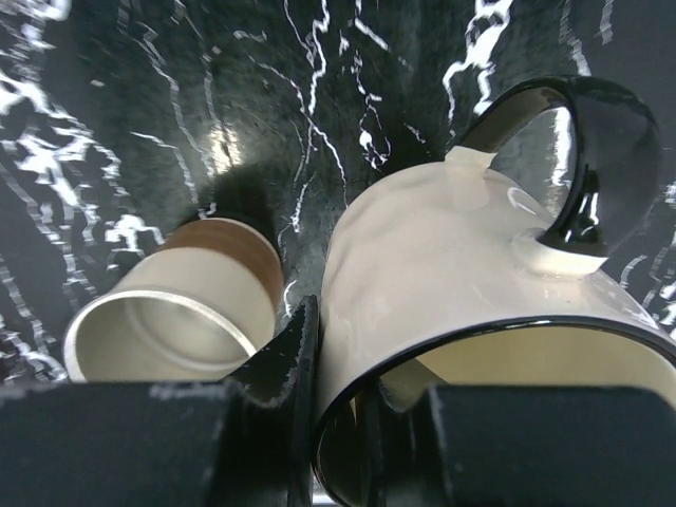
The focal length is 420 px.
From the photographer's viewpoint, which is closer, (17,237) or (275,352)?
(275,352)

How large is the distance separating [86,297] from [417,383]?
24.0cm

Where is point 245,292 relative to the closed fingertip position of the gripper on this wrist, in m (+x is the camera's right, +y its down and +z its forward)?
(-0.038, -0.005, 0.021)

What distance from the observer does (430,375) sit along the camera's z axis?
0.271 ft

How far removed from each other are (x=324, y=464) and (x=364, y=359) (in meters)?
0.04

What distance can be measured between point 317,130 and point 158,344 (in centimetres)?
12.9

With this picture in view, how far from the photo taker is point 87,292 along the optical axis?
0.805ft

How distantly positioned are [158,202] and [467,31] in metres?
0.17

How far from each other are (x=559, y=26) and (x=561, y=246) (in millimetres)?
142

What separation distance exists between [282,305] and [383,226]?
0.14m

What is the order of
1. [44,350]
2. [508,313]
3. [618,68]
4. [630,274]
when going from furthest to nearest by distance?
[44,350], [630,274], [618,68], [508,313]

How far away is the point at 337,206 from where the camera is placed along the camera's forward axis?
0.702 feet

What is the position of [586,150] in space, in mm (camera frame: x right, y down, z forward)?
(45, -20, 75)

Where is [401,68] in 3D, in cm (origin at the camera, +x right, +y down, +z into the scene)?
(2.6, -8.4, 18.3)

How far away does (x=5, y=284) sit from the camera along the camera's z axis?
245 mm

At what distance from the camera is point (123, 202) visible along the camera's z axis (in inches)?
8.56

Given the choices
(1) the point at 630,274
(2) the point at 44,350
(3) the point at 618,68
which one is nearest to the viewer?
(3) the point at 618,68

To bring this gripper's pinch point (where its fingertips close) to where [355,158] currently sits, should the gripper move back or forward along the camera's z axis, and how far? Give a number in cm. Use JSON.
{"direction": "forward", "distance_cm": 5.3}

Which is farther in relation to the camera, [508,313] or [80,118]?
[80,118]

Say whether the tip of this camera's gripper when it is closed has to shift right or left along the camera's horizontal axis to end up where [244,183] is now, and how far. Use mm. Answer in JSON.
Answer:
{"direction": "left", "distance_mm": 48}

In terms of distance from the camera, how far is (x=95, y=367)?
0.558ft

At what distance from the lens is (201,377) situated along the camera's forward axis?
199mm

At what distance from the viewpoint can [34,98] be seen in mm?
194

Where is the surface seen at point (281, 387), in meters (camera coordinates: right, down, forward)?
(-0.011, 0.024, 0.076)

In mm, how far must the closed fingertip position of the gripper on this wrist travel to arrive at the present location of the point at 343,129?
93

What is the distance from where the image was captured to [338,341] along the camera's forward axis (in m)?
0.10

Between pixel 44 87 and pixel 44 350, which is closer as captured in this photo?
pixel 44 87
